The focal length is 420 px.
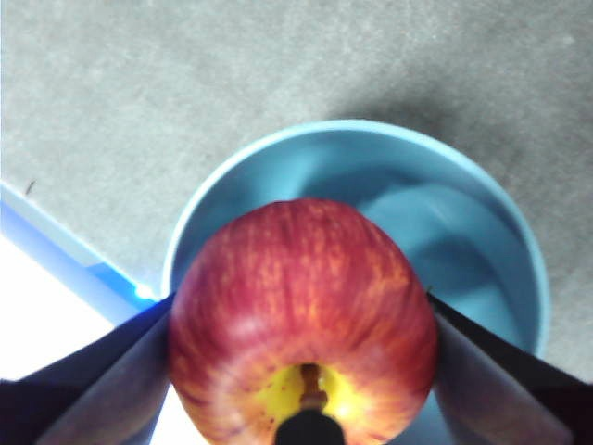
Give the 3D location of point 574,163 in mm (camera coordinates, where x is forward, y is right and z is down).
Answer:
(161, 104, -22)

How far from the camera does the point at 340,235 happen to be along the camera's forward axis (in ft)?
0.31

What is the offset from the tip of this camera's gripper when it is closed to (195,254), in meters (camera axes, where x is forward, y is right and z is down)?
(0.005, -0.036, -0.015)

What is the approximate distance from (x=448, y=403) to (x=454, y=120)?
10.7 centimetres

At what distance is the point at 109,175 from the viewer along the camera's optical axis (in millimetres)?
200

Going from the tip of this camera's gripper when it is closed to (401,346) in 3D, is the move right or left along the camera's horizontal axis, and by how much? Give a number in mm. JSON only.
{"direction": "right", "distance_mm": 22}

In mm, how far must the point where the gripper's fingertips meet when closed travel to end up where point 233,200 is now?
44

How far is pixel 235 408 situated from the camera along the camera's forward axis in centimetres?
9.2

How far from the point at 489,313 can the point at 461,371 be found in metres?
0.05

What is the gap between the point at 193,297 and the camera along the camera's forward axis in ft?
0.31

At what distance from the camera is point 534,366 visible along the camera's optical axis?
0.287 feet

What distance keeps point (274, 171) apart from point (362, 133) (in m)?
0.04

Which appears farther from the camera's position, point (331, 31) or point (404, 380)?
point (331, 31)

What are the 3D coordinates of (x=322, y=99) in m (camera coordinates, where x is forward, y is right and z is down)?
(0.174, 0.008, -0.051)

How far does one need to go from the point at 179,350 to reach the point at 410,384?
0.05 metres

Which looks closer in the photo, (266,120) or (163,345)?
(163,345)

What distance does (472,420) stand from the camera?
9.8 centimetres

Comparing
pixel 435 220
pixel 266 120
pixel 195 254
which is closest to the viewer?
pixel 195 254

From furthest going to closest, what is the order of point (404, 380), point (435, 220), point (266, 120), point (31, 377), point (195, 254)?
point (266, 120), point (435, 220), point (195, 254), point (404, 380), point (31, 377)

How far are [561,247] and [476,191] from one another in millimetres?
68

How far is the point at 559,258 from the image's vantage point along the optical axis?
16.9 cm

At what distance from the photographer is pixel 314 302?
86 millimetres

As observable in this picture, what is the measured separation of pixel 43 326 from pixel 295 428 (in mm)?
216

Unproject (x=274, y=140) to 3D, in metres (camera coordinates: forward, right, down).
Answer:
(0.124, -0.009, -0.024)

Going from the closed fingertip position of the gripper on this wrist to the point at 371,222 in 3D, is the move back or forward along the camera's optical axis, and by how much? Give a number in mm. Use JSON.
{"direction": "back", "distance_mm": 28}

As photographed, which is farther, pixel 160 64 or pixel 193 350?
pixel 160 64

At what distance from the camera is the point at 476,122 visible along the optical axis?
165 mm
